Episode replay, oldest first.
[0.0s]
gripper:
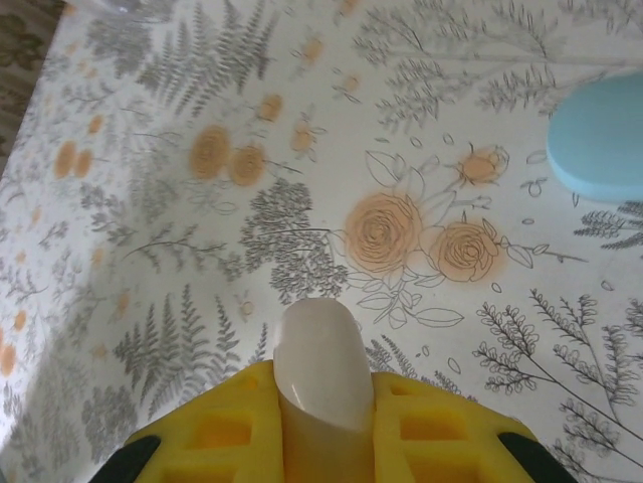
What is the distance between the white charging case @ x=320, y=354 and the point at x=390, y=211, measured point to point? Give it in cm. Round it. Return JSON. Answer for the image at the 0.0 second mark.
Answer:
{"estimate_cm": 13}
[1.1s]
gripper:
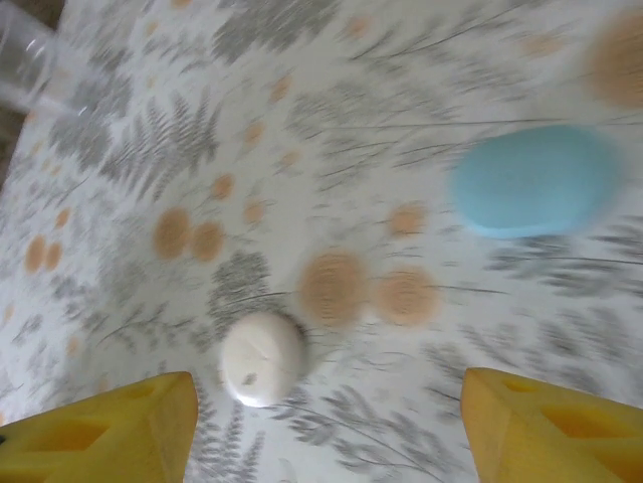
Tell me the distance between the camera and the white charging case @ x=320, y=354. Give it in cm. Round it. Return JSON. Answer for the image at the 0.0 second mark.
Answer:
{"estimate_cm": 8}
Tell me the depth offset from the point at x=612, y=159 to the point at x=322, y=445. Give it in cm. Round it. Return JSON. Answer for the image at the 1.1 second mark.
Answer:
{"estimate_cm": 6}
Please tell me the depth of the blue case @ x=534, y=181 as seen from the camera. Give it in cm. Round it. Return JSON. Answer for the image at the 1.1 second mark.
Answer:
{"estimate_cm": 15}
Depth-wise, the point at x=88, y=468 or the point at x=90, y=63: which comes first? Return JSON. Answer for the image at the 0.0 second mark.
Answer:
{"estimate": "point at x=88, y=468"}
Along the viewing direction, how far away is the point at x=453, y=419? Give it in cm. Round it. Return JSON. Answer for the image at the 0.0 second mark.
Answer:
{"estimate_cm": 7}
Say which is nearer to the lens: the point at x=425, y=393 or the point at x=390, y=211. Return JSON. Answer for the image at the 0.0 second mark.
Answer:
{"estimate": "point at x=425, y=393"}
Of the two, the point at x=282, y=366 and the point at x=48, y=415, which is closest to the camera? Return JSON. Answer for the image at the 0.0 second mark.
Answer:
{"estimate": "point at x=282, y=366"}
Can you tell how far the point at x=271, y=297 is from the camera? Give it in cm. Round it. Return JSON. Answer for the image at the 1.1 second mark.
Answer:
{"estimate_cm": 23}
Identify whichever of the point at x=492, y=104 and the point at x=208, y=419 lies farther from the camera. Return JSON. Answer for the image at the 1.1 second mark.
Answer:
{"estimate": "point at x=208, y=419"}
